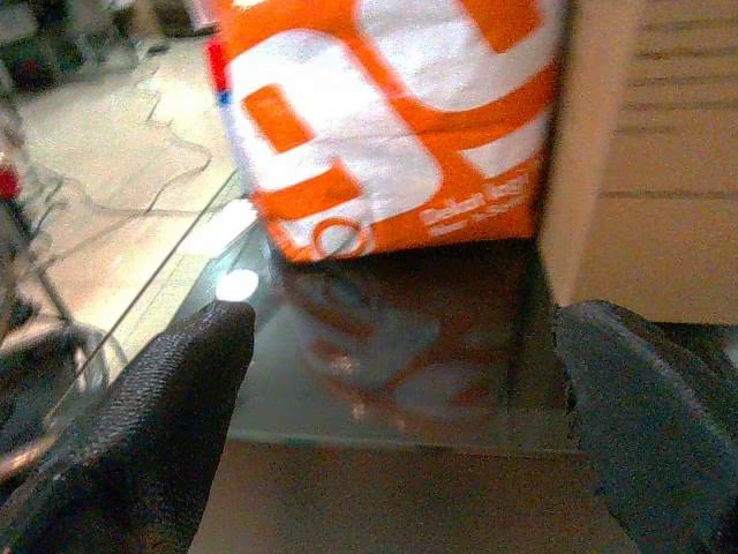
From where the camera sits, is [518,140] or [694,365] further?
[518,140]

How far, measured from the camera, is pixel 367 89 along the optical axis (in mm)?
371

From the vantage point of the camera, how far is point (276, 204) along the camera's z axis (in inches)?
18.14

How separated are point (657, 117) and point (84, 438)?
0.318 metres

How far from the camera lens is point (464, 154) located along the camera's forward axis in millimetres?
396

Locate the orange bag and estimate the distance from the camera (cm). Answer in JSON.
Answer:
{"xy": [381, 117], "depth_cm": 38.1}

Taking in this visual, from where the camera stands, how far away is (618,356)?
0.267 feet

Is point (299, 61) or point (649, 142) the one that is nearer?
point (649, 142)

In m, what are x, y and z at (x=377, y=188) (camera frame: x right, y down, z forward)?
(0.008, -0.074, 0.418)

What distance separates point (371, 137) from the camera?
1.286ft

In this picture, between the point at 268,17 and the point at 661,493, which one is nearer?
the point at 661,493

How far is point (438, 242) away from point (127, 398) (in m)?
0.414

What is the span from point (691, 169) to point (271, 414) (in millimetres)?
336

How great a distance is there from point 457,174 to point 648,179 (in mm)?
151

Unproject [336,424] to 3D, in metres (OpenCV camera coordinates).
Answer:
(-0.025, 0.116, 0.355)

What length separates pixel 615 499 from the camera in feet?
0.268

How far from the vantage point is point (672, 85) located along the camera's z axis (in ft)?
0.860

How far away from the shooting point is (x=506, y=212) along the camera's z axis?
435 millimetres
